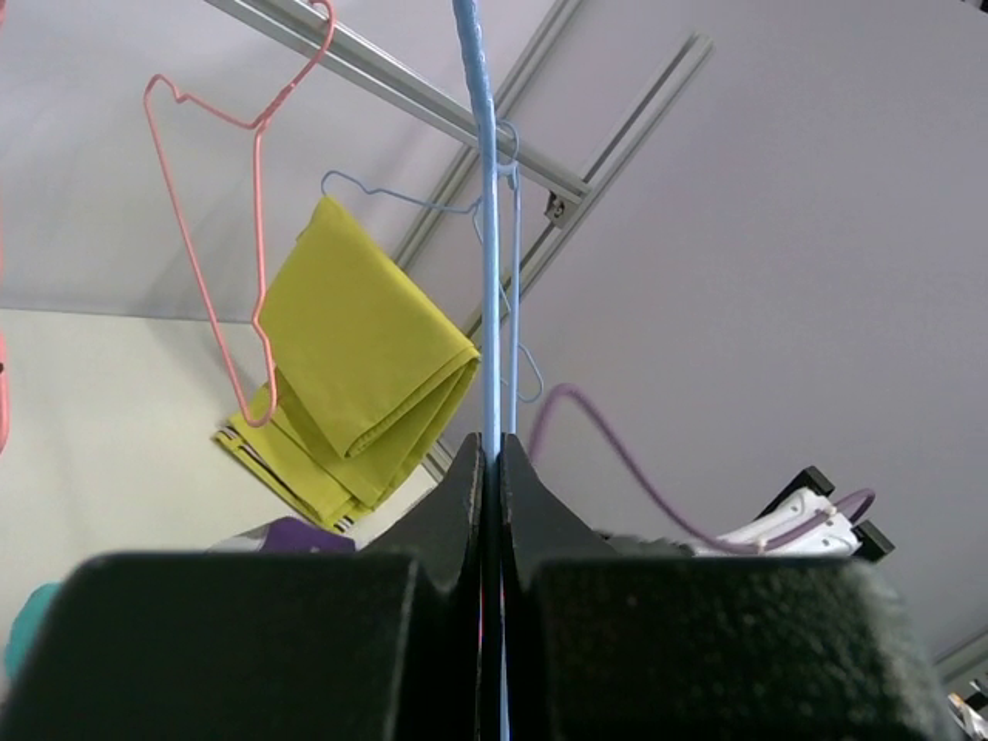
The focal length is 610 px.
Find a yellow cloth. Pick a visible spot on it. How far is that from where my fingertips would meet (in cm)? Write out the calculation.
Where the fingertips would meet: at (491, 446), depth ≈ 14.9 cm
Yellow cloth: at (375, 366), depth ≈ 72.7 cm
Ahead = object depth - fingertip depth = 72.7 - 14.9 = 57.8 cm
Right of the fingertips ≈ -14.7 cm
Down from the fingertips ≈ -2.8 cm
Total distance = √(ahead² + right² + down²) = √(57.8² + (-14.7)² + (-2.8)²) = 59.7 cm
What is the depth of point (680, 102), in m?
0.854
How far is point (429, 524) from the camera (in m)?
0.090
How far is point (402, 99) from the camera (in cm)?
51.4
